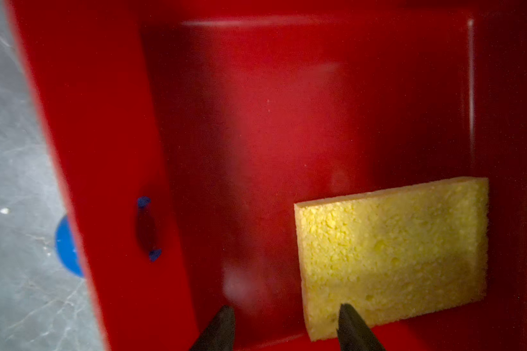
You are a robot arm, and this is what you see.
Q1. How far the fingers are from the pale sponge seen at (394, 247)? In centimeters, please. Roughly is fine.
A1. Roughly 7 centimeters.

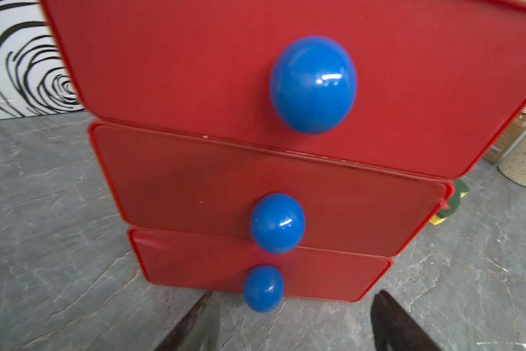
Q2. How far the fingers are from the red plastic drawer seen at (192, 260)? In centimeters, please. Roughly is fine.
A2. Roughly 11 centimeters.

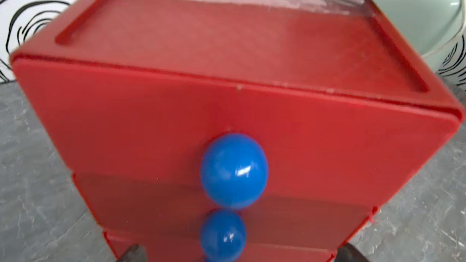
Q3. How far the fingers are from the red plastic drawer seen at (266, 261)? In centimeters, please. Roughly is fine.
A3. Roughly 15 centimeters.

